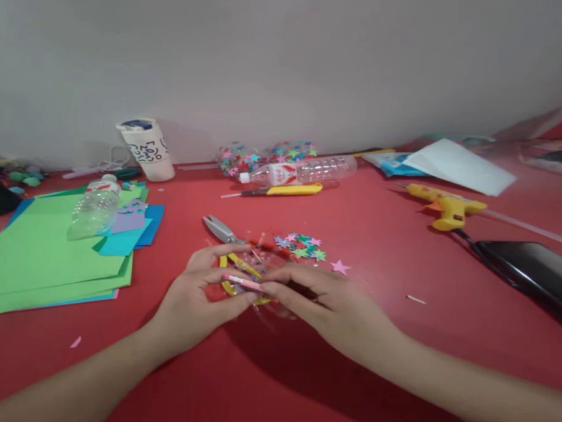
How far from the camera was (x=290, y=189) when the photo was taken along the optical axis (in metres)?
0.450

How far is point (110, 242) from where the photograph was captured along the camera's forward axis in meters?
0.270

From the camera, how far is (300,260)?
0.310m

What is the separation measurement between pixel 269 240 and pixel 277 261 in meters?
0.049

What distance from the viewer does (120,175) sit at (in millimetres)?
445

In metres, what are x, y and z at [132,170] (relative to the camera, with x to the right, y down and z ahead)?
(-0.409, -0.155, 0.462)

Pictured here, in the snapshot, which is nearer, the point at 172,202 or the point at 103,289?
the point at 103,289

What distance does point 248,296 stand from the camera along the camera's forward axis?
0.185m

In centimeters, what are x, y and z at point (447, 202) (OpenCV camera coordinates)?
(26.3, -1.8, 44.1)

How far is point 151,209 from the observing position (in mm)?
351

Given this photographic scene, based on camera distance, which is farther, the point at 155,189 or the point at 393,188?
the point at 393,188

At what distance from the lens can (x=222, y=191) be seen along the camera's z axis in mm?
440

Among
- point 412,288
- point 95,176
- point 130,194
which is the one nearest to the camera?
point 412,288

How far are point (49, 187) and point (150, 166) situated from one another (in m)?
0.305

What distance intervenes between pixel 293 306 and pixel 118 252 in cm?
28.2

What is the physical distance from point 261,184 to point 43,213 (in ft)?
1.651

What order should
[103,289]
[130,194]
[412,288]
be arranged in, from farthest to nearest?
[130,194], [412,288], [103,289]

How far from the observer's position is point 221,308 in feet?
0.525

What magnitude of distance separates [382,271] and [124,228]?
0.418m

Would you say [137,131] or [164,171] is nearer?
[137,131]

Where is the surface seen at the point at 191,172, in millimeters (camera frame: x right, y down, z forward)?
(-238, -141, 497)

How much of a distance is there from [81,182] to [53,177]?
13.0cm

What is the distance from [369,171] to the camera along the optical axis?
22.07 inches
